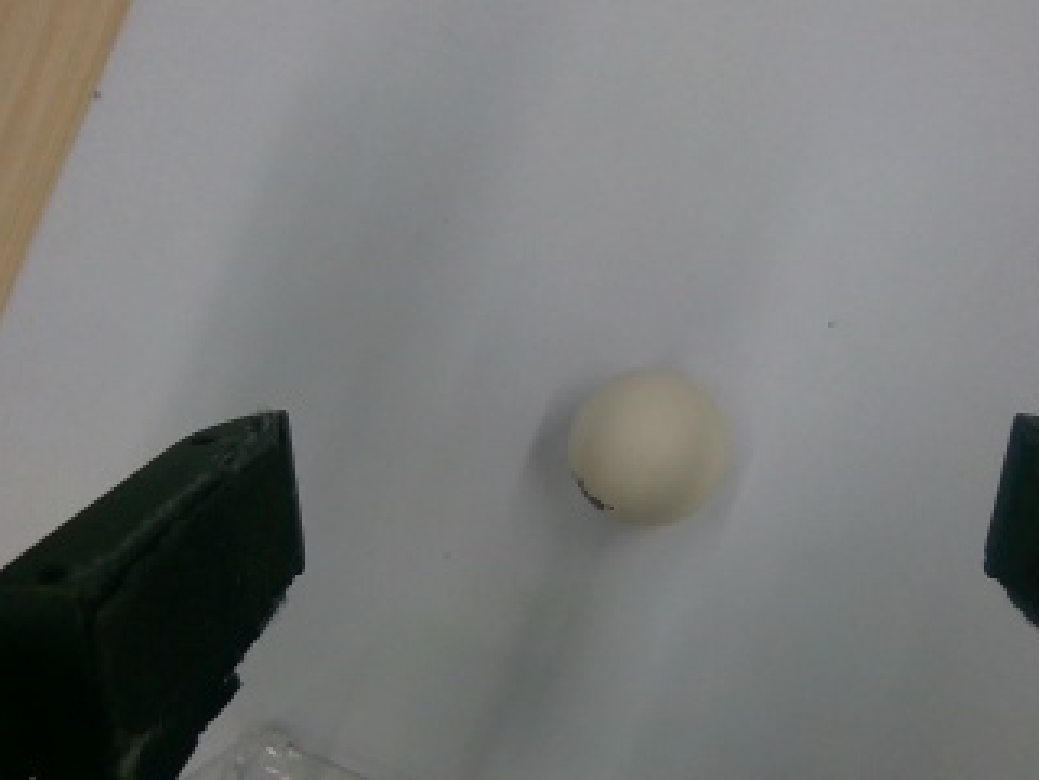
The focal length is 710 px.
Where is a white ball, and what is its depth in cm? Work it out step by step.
Location: (644, 446)
Opposite edges: (593, 394), (701, 502)
Apparent span = √((701 - 593)² + (502 - 394)²) = 153 px
True span ≈ 3.8 cm
Depth = focal length · true span / apparent span = 710 · 3.8 / 153 = 17.6 cm
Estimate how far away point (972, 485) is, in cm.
19.6
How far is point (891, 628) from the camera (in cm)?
19.6
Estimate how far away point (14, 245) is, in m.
0.255
